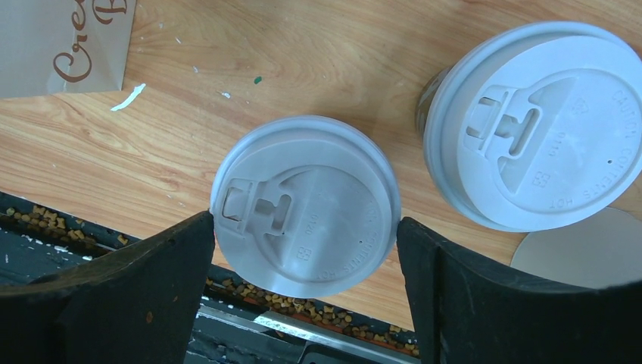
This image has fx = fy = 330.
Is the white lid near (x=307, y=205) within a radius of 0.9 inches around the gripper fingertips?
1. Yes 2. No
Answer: 1. Yes
